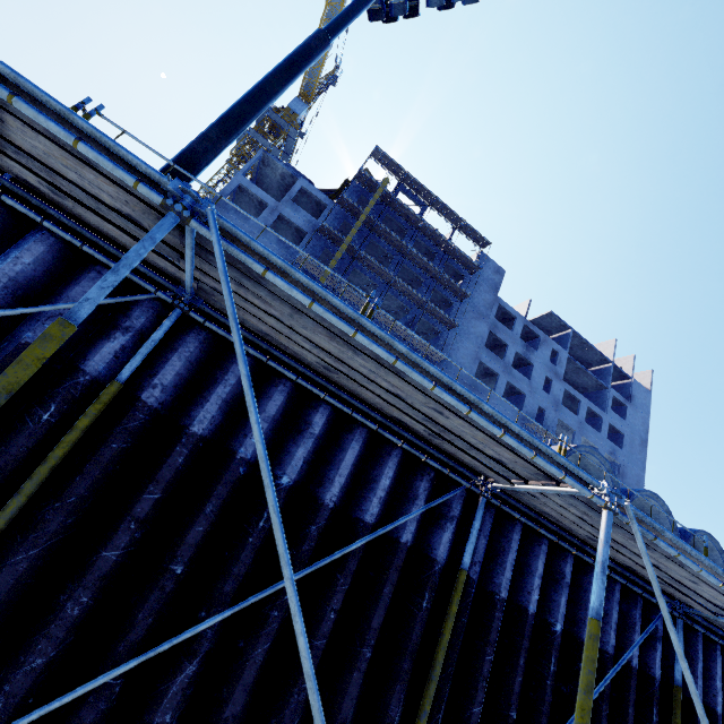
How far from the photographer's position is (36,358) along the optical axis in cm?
169

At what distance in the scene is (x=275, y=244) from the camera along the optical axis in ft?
101

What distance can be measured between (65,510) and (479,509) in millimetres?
4060

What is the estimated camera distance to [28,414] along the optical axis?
2.97m

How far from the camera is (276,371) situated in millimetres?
3926

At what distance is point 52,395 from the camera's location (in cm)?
303

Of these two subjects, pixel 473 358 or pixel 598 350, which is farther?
pixel 598 350

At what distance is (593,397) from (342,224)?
38.5 m

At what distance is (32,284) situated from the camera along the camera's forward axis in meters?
3.19

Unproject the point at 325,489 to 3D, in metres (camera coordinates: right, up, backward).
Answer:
(-0.38, -1.33, -3.78)

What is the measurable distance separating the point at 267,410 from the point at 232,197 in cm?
3477

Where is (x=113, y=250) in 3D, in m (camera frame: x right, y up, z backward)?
(-2.29, 1.03, -3.33)

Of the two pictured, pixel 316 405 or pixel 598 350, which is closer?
pixel 316 405

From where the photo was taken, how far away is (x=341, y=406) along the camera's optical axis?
390 centimetres

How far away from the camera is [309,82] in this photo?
49438 mm

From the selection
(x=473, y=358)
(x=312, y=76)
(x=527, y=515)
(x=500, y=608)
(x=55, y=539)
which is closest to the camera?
(x=55, y=539)

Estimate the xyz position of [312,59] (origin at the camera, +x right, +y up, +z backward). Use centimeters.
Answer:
(-86, 527, -630)

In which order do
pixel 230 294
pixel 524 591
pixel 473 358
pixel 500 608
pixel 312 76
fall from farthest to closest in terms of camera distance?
pixel 312 76 → pixel 473 358 → pixel 524 591 → pixel 500 608 → pixel 230 294

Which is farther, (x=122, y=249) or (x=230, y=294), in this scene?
(x=122, y=249)

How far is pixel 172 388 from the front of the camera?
343 centimetres

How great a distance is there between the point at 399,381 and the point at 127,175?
7.75 feet

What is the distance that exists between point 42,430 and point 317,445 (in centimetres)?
233

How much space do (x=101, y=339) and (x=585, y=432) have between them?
4834 centimetres
